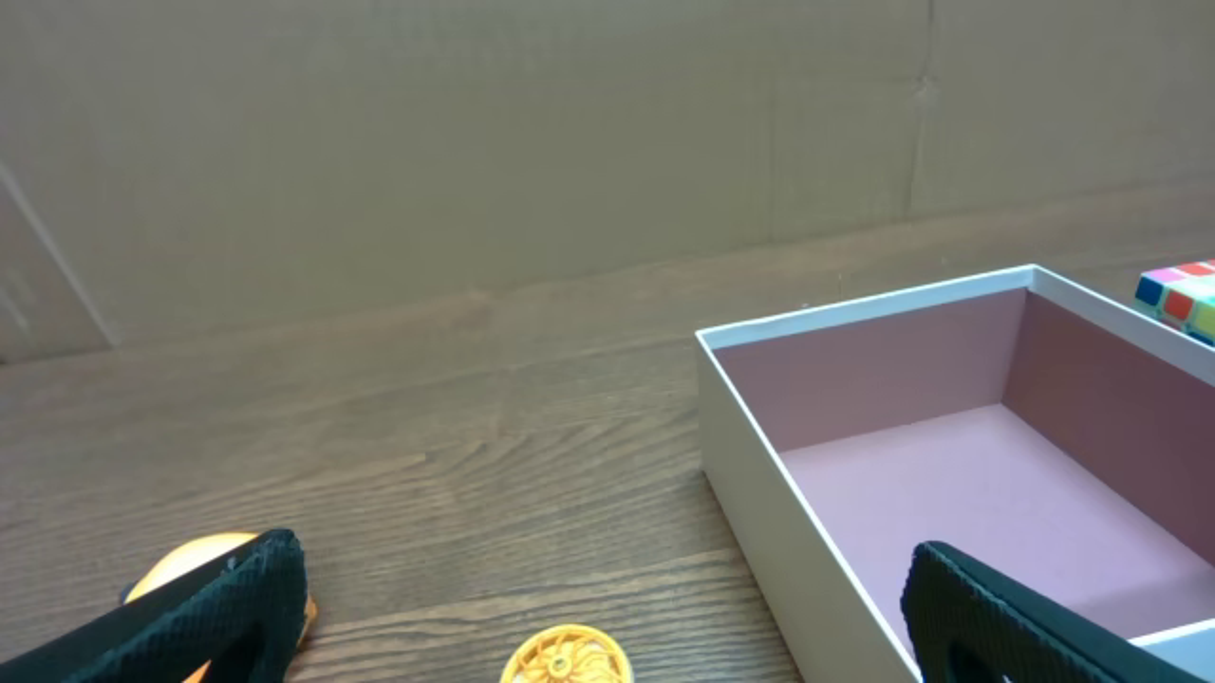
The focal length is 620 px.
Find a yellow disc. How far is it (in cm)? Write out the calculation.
Pixel: (572, 653)
Edges: (515, 653), (623, 653)
Size in the image = 623 − 515 = 108 px
True size ≈ 4.3 cm
Distance = focal length × true size / size in the image = 620 × 4.3 / 108 = 24.7 cm
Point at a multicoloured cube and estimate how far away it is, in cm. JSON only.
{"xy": [1174, 293], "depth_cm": 35.5}
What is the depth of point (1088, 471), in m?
0.314
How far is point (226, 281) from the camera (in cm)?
57.7
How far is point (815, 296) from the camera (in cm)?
51.6
